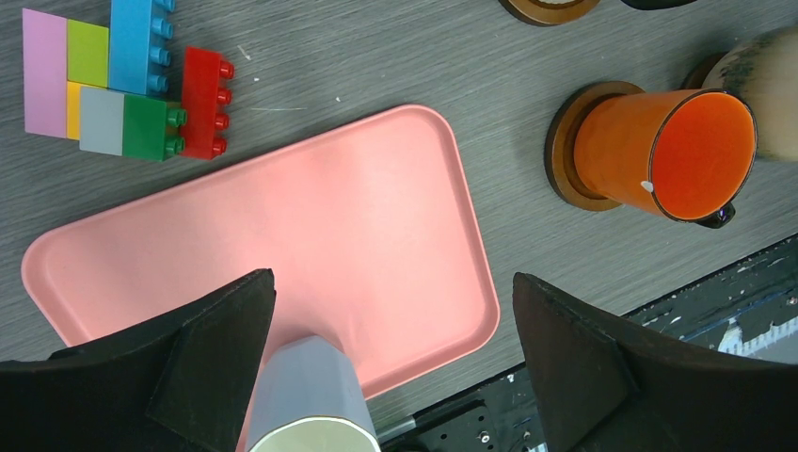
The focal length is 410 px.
Lateral offset, tool tip to the pink tray @ (342, 211), in centimetres? No need to be exact.
=> left by 4
Identify whether the orange cup @ (666, 143) is left or right of the gripper in the image.
=> right
How much more forward travel do the fingers need to be level with the pink tray @ (342, 211), in centimetres? No need to be exact.
=> 13
